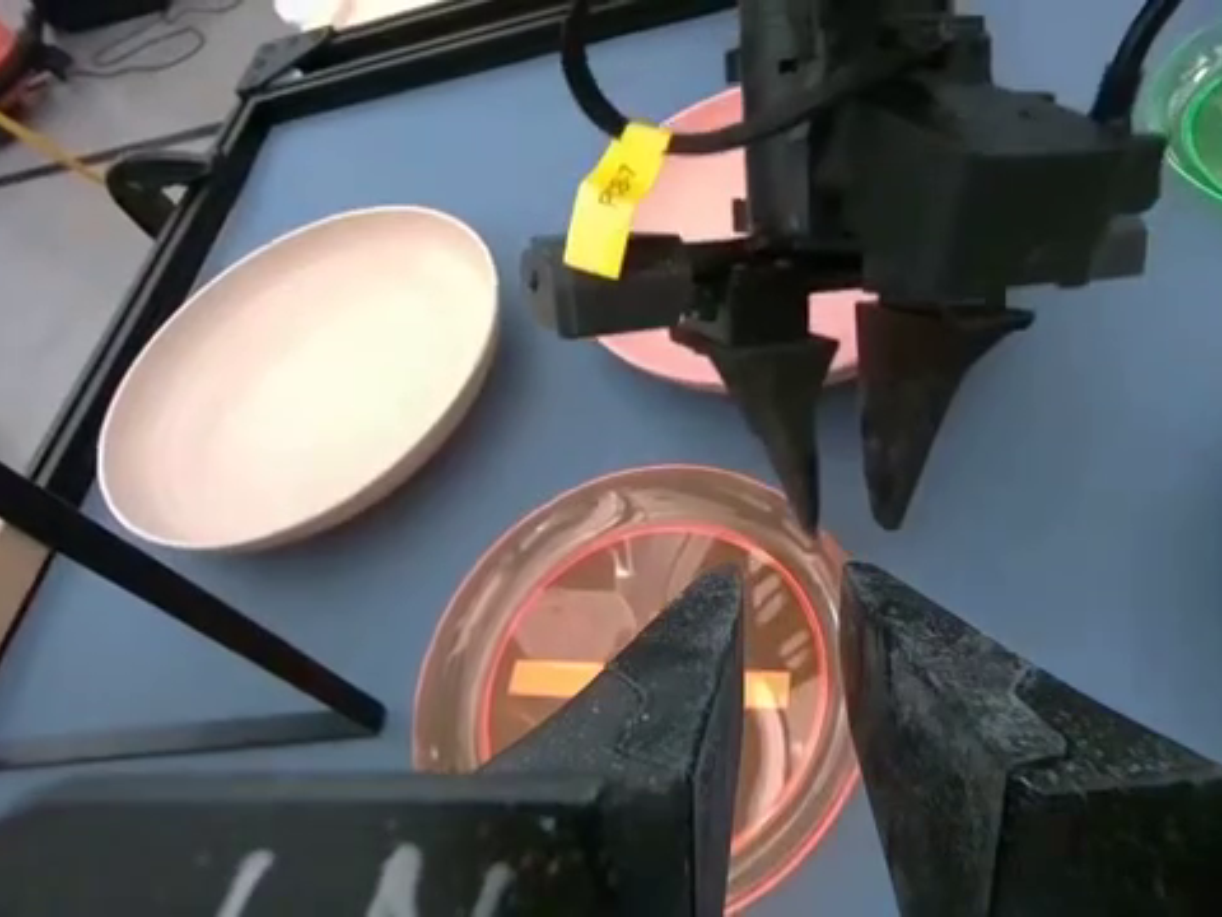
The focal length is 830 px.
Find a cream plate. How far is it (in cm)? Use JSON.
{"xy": [304, 380], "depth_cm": 40.1}
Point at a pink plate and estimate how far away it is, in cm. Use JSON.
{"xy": [683, 207], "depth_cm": 39.9}
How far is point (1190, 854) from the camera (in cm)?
4.0
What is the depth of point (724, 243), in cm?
22.4
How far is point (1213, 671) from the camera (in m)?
0.24
